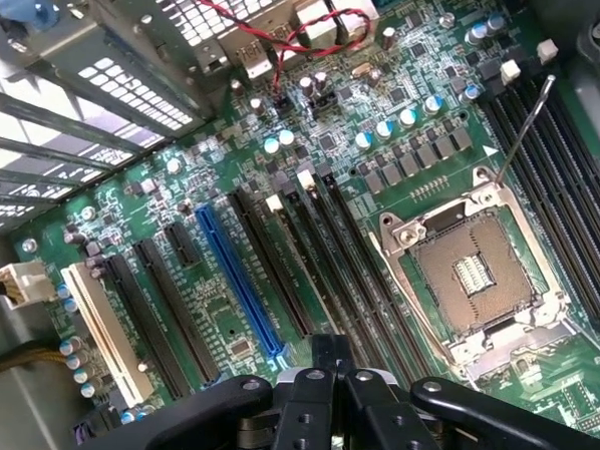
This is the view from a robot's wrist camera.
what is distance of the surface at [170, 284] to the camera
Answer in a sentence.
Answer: The distance between the lens and the surface at [170, 284] is 0.223m.
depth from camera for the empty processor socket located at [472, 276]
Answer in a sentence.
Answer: The estimated depth of the empty processor socket located at [472, 276] from the camera is 0.213m.
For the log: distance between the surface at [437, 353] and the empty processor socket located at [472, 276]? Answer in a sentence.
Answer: Measured in 3D, the distance from the surface at [437, 353] to the empty processor socket located at [472, 276] is 0.046m.
